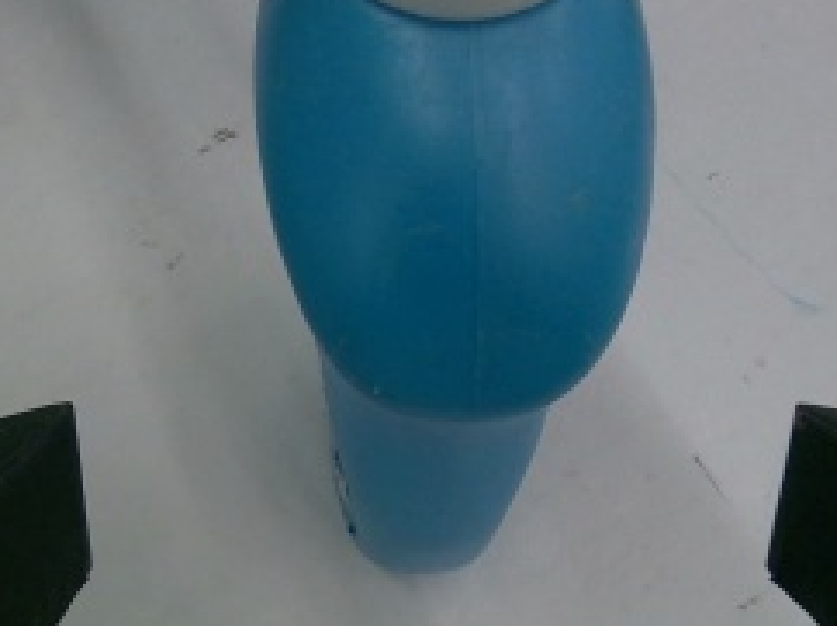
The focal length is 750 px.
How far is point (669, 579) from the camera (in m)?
0.225
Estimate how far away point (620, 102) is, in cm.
8.7
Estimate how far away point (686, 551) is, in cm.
22.8
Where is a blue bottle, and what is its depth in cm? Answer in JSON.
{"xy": [458, 122], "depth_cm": 8.2}
